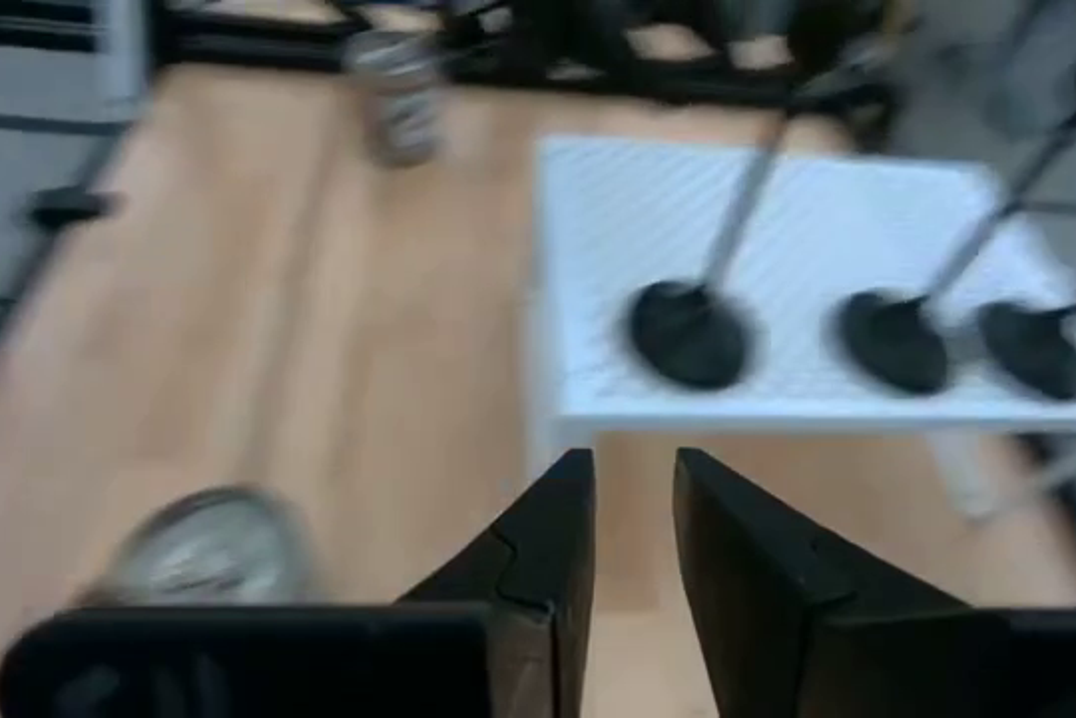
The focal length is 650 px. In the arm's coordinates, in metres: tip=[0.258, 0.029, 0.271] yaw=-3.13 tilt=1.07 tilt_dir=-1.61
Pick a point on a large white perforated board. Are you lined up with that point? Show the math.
Large white perforated board: pixel (863, 222)
Going straight down, the gripper lands: below the picture
Gap right in the picture ≈ 0.190 m
Gap up in the picture ≈ 0.276 m
Picture right, in the arm's axes = (cos(yaw), sin(yaw)) = (cos(-3.13), sin(-3.13)) = (-1.000, -0.012)
Picture up, in the arm's axes = (-sin(yaw), cos(yaw)) = (0.012, -1.000)
Move = gap right × picture right + gap up × picture up = 0.190 × (-1.000, -0.012) + 0.276 × (0.012, -1.000) = (-0.187, -0.278) m
Target = tip + move = (0.258, 0.029) + (-0.187, -0.278) = (0.071, -0.249) m
Length of the move = √((-0.187)² + (-0.278)²) = 0.335 m
Lined up (within 0.02 m)? 0.335 ≥ 0.02, so no
